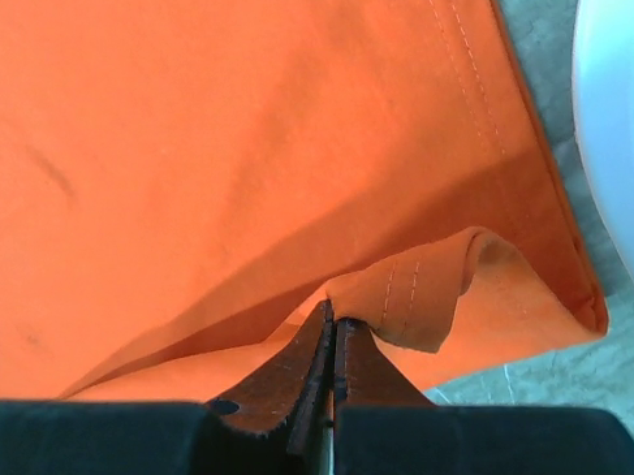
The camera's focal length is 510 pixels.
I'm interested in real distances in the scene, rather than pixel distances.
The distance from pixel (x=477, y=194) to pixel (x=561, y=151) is 3.2 cm.
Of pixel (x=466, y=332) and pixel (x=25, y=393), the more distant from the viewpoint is pixel (x=25, y=393).
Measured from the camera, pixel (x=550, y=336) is 18.3 cm away.
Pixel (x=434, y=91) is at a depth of 17.6 cm.
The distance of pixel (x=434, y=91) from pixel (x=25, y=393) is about 29.4 cm.
